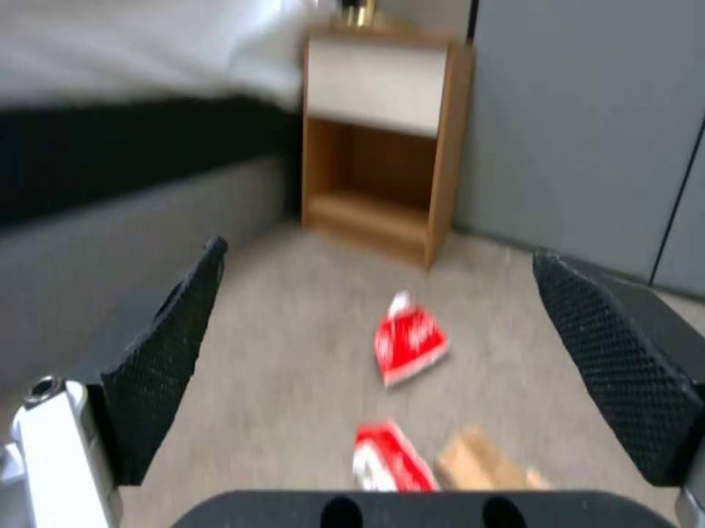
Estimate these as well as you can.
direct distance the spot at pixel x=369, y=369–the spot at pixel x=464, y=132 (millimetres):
724
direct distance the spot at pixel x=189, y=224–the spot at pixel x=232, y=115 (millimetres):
218
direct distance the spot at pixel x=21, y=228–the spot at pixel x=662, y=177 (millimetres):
1309
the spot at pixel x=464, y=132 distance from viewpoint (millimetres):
1087
